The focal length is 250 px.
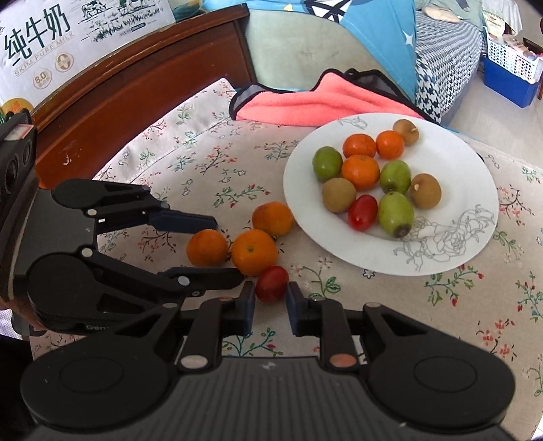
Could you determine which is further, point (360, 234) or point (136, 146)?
point (136, 146)

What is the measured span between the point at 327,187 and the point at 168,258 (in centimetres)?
15.1

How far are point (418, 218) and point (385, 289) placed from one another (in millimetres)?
67

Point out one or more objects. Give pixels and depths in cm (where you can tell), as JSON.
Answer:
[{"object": "white plate", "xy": [441, 244], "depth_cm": 15.0}, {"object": "milk carton box", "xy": [68, 26]}, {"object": "dark wooden board", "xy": [135, 78], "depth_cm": 29.5}, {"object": "small red tomato", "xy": [271, 283], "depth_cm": 16.0}]

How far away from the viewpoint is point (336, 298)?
0.16 meters

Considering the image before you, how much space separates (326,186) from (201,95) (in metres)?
0.31

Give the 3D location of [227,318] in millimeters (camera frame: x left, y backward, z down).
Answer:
(16, -92, 34)

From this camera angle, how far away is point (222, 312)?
0.297 ft

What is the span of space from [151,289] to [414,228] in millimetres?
188

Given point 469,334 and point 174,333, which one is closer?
point 174,333

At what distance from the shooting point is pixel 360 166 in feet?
0.64

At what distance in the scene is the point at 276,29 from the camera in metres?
0.34

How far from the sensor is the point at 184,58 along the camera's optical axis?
0.33m

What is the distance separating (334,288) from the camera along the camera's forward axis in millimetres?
164

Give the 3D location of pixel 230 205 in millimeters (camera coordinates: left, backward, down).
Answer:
(35, -237, -22)

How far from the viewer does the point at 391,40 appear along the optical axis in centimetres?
23.2

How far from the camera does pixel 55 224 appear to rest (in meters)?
0.12

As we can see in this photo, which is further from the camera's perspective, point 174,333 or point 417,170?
point 417,170
